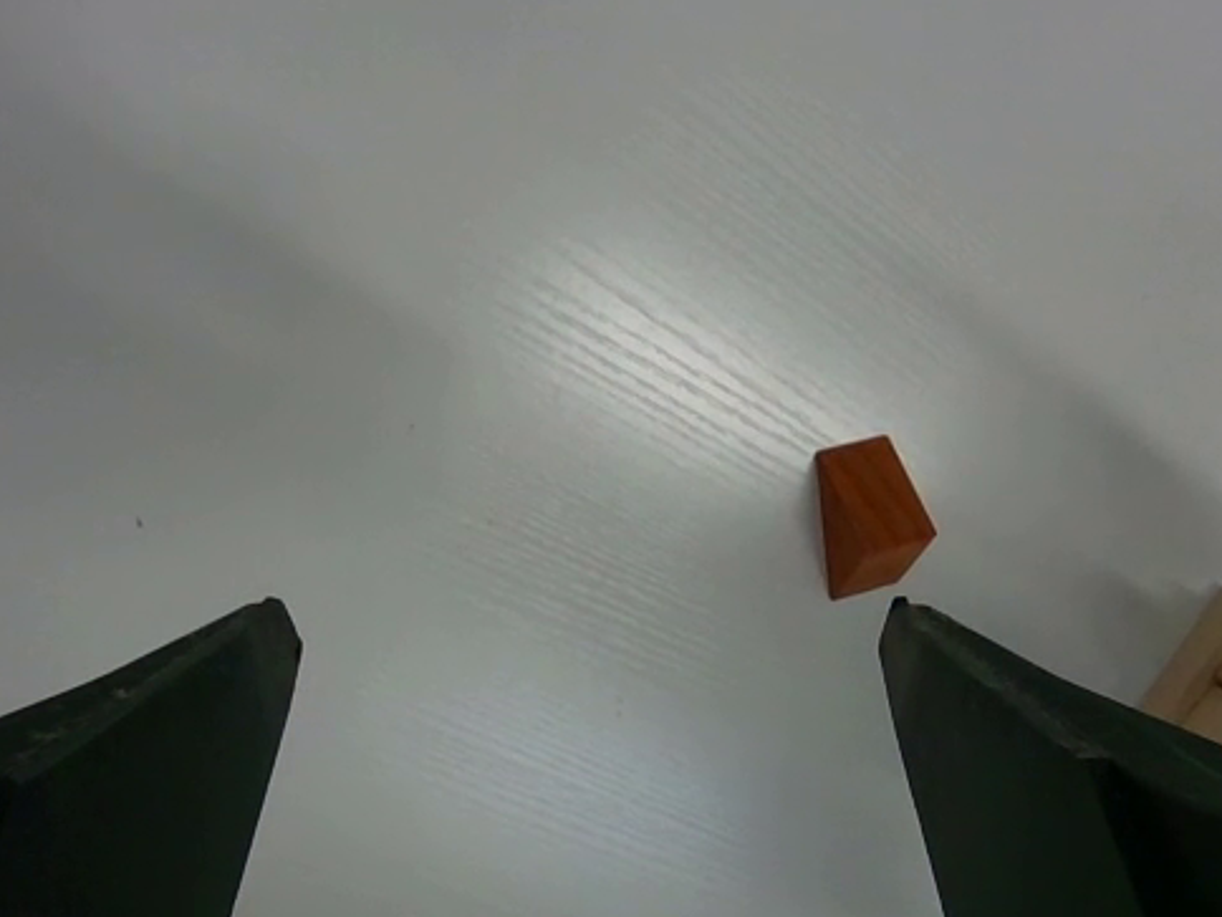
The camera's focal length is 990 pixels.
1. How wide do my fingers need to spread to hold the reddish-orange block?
1.4 inches
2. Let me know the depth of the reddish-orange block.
13.4 inches
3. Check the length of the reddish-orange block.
2.1 inches
